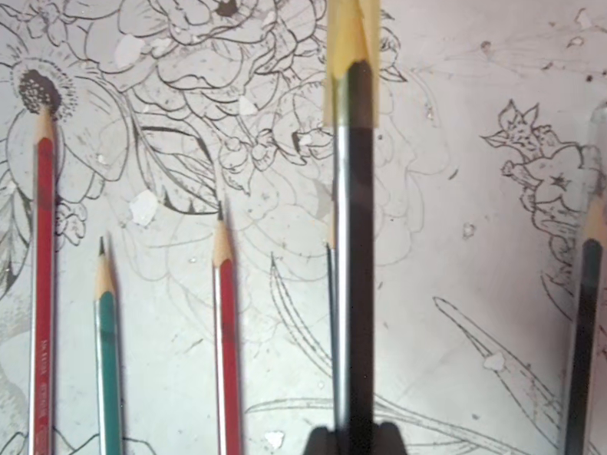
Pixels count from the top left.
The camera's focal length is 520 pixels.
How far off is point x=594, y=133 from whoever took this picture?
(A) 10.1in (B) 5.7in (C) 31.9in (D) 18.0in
B
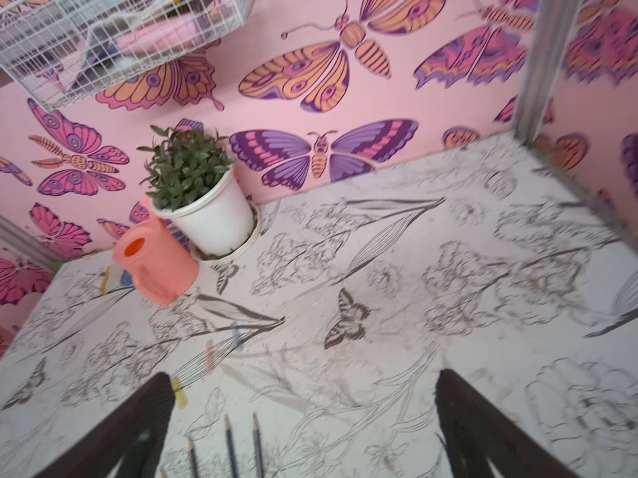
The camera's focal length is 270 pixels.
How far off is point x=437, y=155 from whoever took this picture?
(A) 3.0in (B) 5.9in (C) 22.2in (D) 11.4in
C
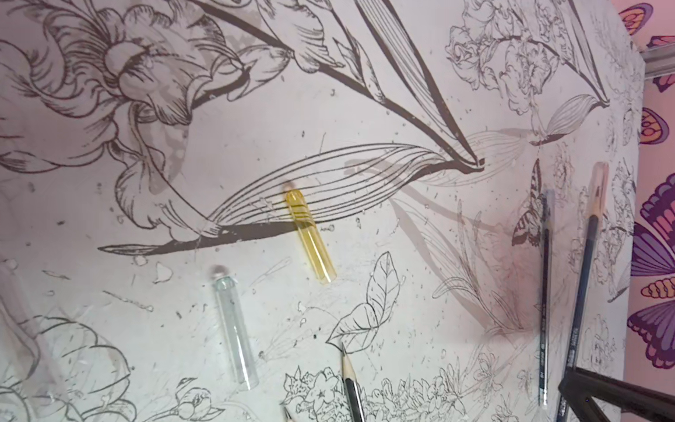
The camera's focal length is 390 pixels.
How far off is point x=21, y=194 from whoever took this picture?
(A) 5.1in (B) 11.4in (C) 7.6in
A
